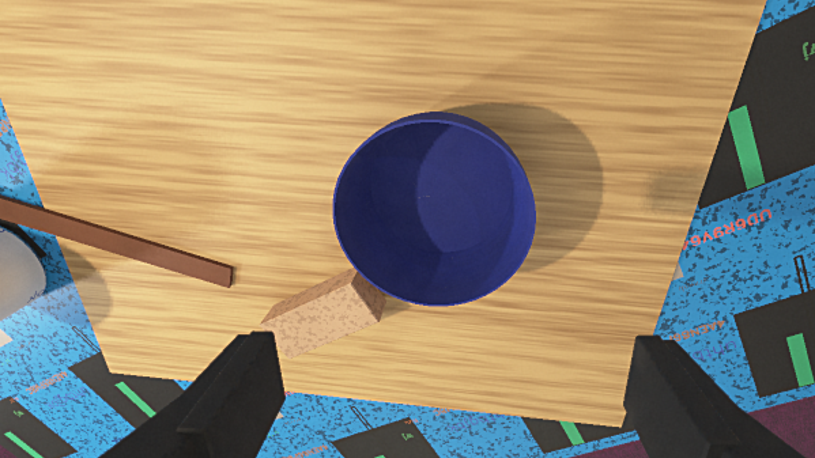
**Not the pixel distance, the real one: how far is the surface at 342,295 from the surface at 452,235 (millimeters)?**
85

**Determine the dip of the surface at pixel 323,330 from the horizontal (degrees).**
0

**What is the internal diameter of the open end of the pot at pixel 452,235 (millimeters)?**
105

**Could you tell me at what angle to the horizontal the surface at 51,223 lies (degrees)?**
0

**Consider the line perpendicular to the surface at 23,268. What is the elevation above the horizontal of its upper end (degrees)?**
0

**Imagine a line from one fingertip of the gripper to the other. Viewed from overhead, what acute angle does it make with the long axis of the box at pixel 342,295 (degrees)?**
28

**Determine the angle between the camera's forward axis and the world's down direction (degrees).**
27

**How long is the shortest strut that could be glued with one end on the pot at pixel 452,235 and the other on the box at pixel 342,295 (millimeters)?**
30

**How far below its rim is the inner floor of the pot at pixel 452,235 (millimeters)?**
50

